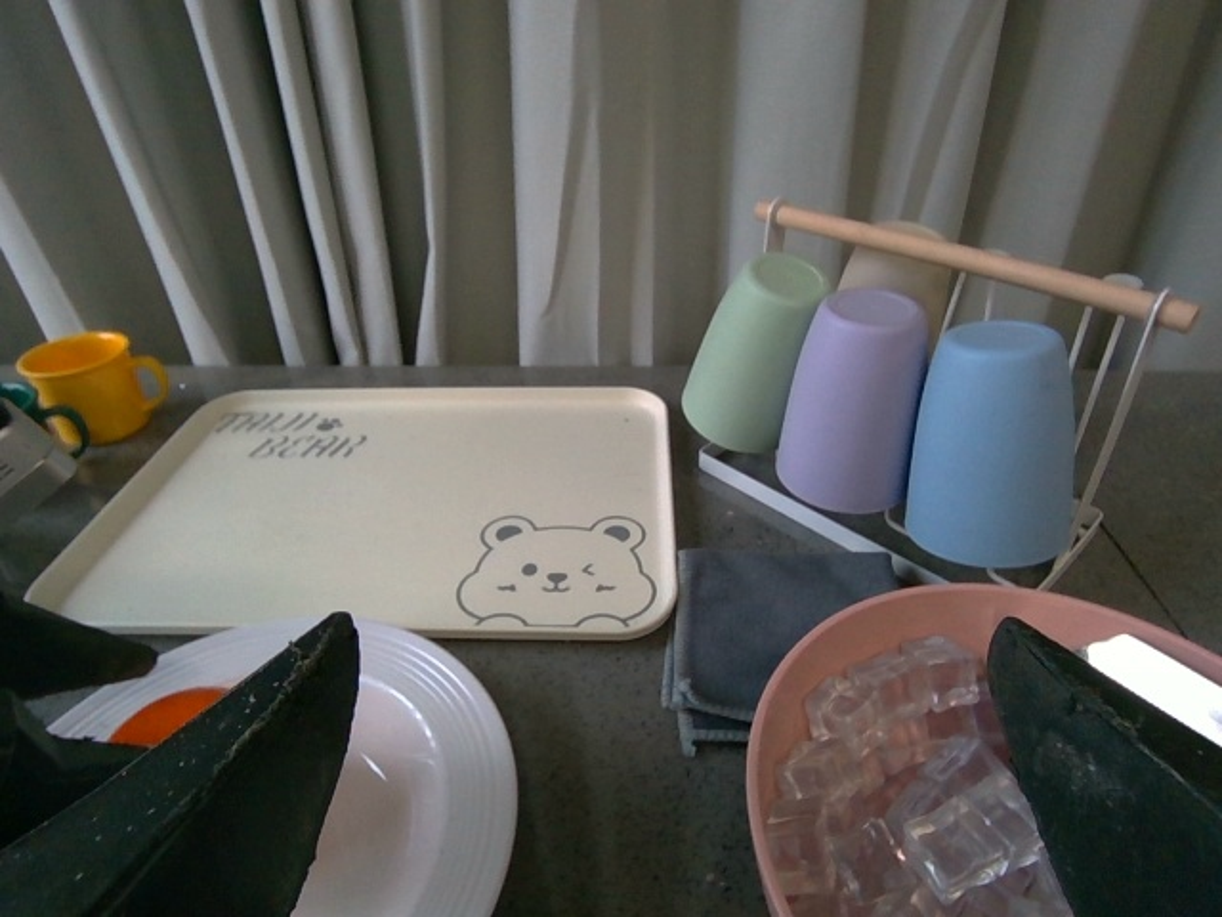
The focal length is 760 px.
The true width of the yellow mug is seven centimetres.
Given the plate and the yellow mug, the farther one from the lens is the yellow mug.
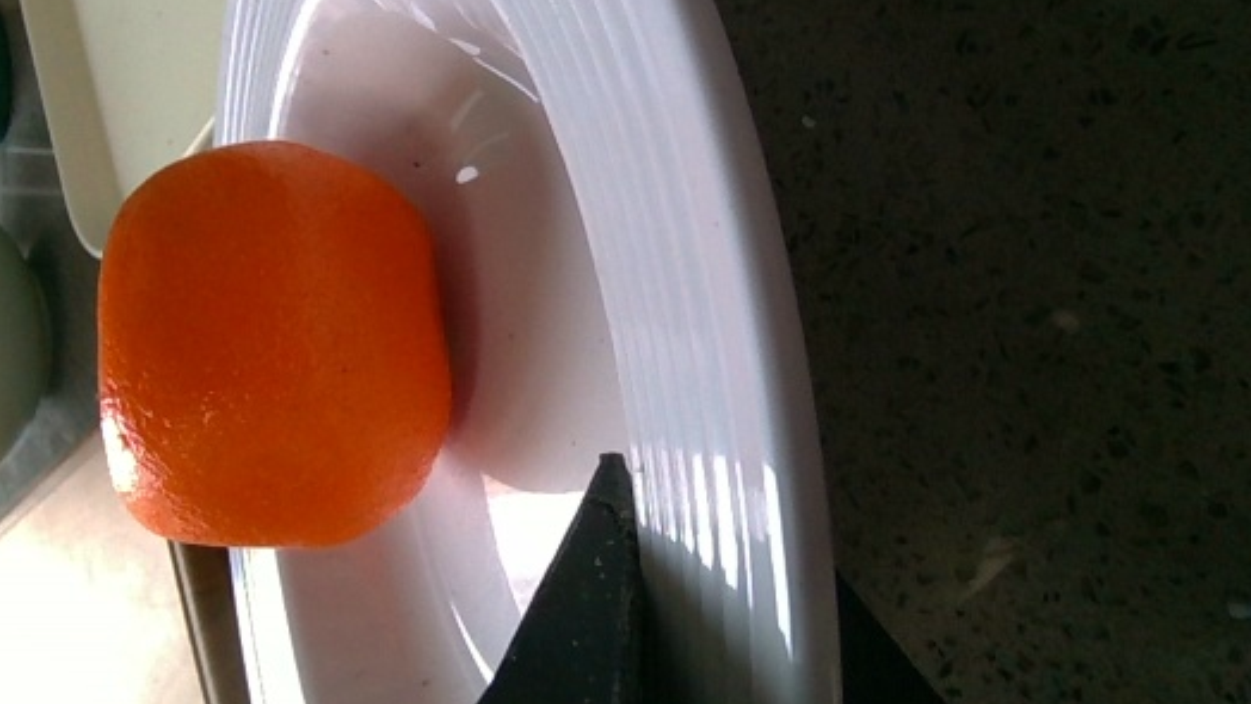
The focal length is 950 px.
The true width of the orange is five centimetres.
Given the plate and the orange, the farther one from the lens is the orange.
